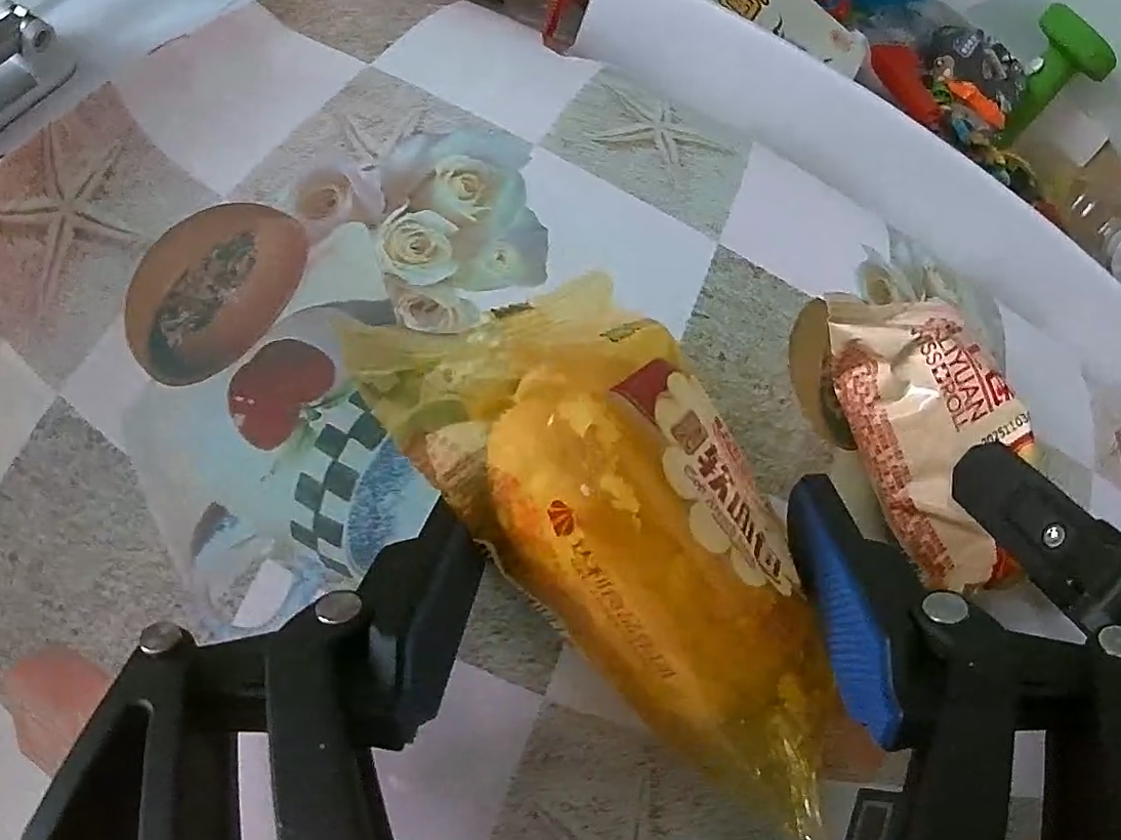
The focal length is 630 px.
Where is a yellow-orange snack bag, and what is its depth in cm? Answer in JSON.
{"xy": [566, 427], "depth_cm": 9.2}
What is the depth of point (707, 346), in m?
0.169
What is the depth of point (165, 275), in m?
0.121
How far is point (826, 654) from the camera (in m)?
0.098
